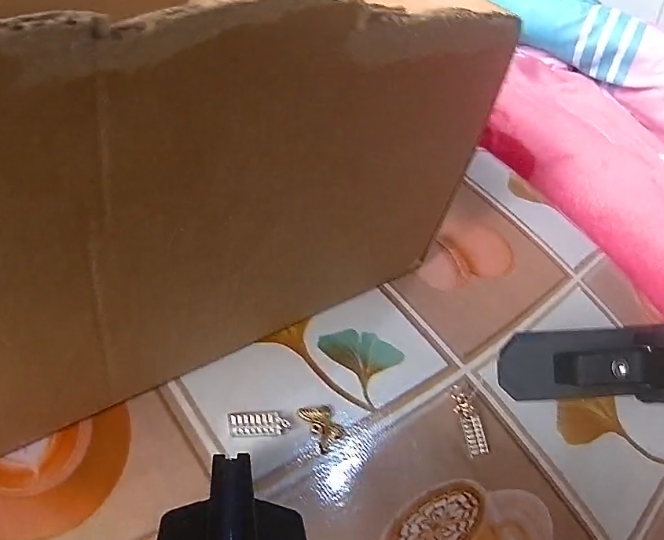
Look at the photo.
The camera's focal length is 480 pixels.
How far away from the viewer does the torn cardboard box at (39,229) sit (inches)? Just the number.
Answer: 2.9
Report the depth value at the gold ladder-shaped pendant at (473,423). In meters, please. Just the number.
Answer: 0.157
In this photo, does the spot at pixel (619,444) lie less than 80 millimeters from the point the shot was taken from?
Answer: no
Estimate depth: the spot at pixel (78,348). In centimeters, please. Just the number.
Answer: 10.1
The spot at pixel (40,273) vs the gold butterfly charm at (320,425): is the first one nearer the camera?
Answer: yes
